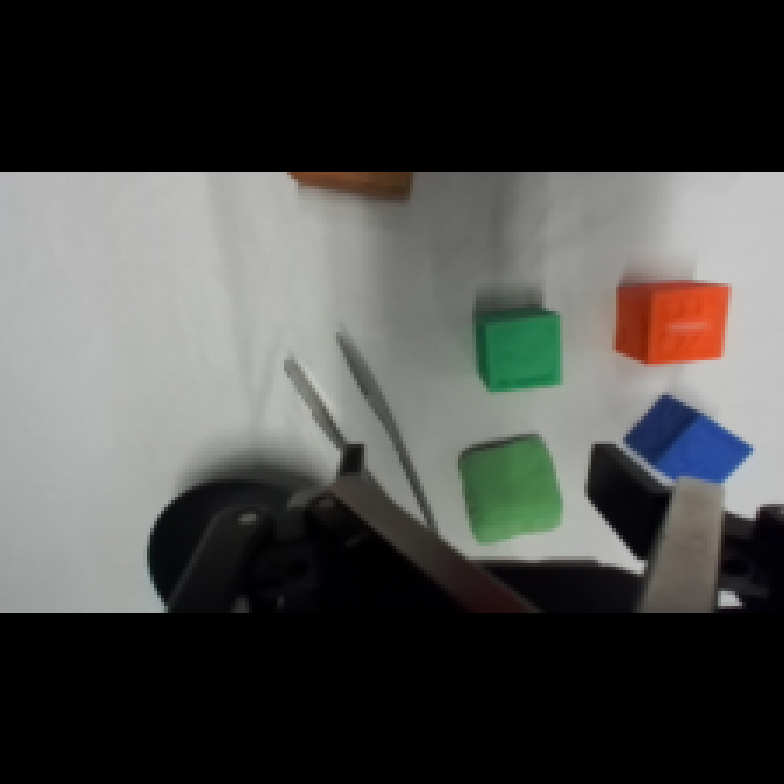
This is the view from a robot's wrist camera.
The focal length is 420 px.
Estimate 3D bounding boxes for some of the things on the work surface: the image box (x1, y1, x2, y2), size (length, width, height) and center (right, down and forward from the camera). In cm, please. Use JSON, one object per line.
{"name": "orange cube", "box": [616, 284, 732, 364], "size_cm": [6.4, 5.8, 5.2], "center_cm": [21.9, -5.7, 34.1]}
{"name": "blue block", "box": [626, 396, 752, 483], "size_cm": [6.6, 5.8, 4.9], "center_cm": [25.4, 4.5, 37.1]}
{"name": "green cube", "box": [462, 438, 564, 546], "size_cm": [8.5, 8.3, 3.9], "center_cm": [11.0, 9.0, 39.2]}

